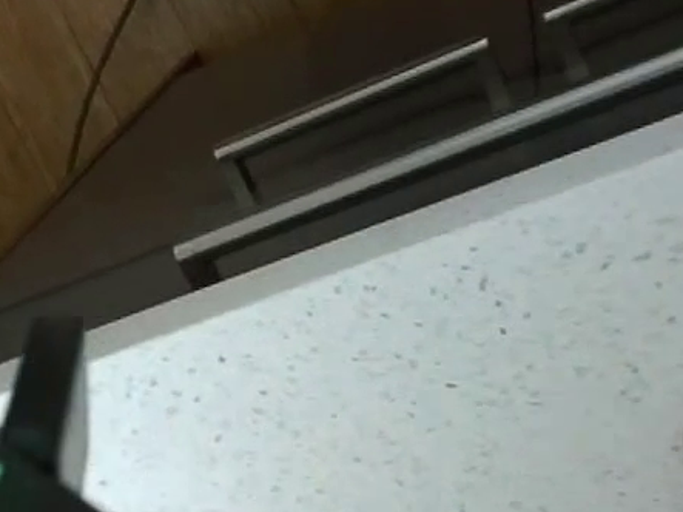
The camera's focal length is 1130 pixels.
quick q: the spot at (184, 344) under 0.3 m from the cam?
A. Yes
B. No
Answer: B.
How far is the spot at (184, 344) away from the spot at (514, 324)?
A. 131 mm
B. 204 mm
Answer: A.
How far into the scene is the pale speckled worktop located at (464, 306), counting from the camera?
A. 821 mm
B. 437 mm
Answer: B.
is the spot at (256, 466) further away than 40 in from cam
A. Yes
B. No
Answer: B.
